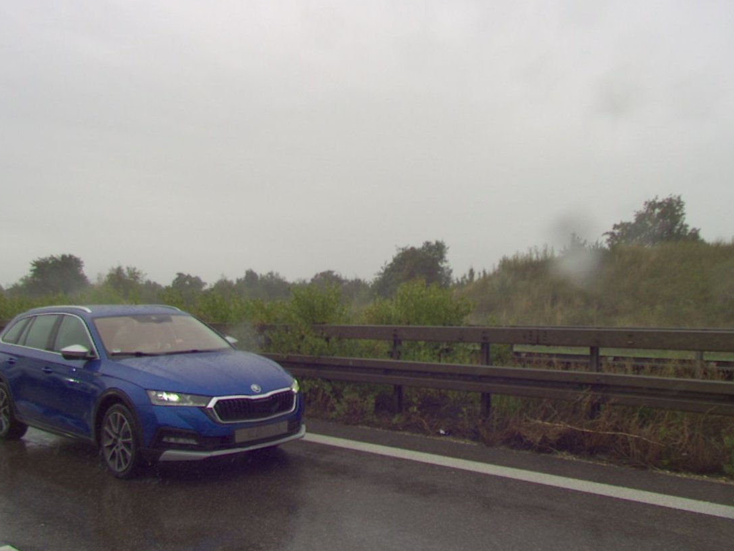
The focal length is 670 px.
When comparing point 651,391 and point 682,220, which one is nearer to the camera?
point 651,391

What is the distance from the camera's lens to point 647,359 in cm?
902

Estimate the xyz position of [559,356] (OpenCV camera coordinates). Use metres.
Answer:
(2.83, 1.16, 9.82)

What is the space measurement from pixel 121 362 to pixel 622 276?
33817 mm

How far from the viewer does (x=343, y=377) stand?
8825mm

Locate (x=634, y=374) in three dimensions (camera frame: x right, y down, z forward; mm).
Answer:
(3031, 1091, 7568)

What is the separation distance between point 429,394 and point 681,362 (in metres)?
3.28

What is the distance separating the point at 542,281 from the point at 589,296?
4.64 m

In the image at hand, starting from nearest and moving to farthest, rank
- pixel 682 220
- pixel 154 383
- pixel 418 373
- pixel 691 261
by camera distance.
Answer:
pixel 154 383 → pixel 418 373 → pixel 691 261 → pixel 682 220

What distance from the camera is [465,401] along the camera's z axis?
8.99 meters

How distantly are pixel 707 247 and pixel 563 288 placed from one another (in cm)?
790

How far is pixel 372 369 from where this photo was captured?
8.58m

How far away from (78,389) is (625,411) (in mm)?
5802

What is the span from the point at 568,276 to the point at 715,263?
24.8 feet

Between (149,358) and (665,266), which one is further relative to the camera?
(665,266)

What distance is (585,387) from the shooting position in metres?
6.76

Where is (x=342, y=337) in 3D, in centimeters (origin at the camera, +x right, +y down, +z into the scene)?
(-33, 82, 911)

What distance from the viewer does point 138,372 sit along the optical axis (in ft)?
19.5

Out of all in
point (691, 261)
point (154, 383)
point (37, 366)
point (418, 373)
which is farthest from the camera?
point (691, 261)

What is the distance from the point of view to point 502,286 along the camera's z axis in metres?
38.0

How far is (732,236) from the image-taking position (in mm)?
35073

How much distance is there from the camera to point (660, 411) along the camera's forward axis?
263 inches

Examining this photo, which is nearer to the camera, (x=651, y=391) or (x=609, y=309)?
(x=651, y=391)
